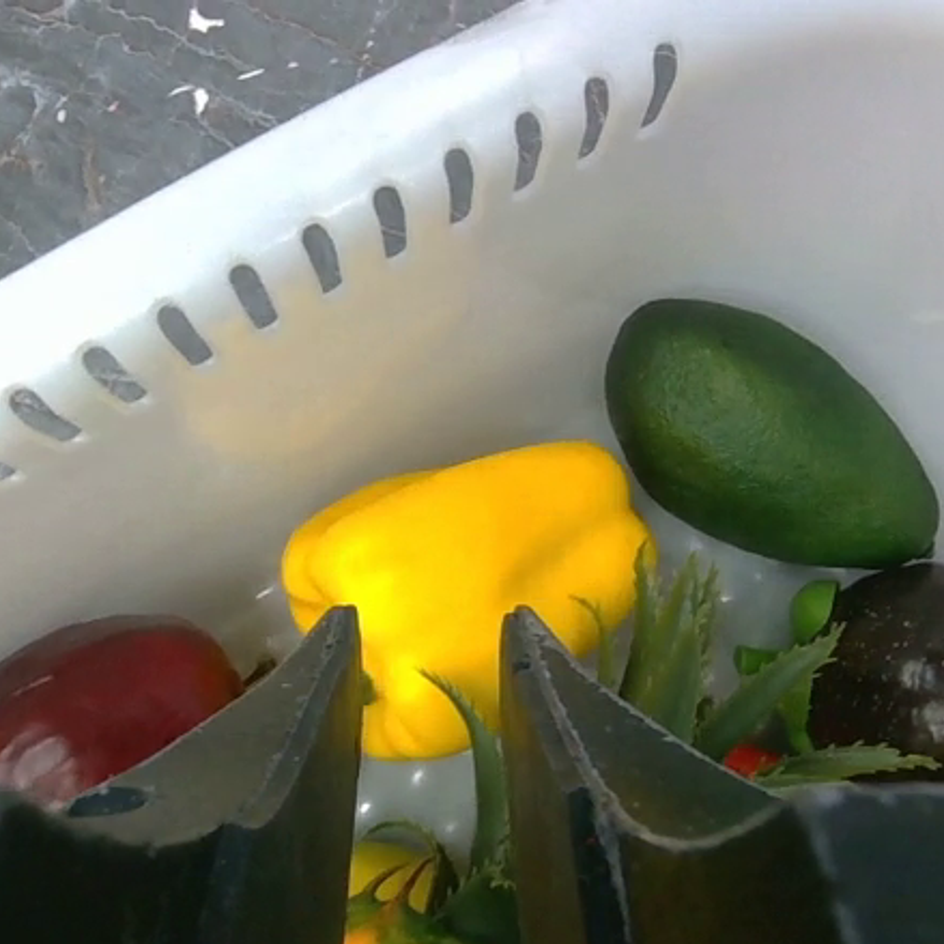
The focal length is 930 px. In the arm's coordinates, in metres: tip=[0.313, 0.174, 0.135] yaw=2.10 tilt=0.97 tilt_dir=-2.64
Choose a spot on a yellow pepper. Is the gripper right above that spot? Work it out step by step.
Yellow pepper: at (461, 542)
Spot straight below the gripper: (419, 616)
Offset right in the picture ≈ 0.009 m
Offset up in the picture ≈ 0.017 m
Picture right, in the arm's axes = (cos(yaw), sin(yaw)) = (cos(2.10), sin(2.10)) = (-0.505, 0.863)
Picture up, in the arm's axes = (-sin(yaw), cos(yaw)) = (-0.863, -0.505)
Move = offset right × picture right + offset up × picture up = 0.009 × (-0.505, 0.863) + 0.017 × (-0.863, -0.505) = (-0.019, -0.001) m
Goal = tip + move = (0.313, 0.174) + (-0.019, -0.001) = (0.294, 0.173) m
Distance to move = √((-0.019)² + (-0.001)²) = 0.019 m
Lined up (within 0.02 m)? 0.019 < 0.02, so yes
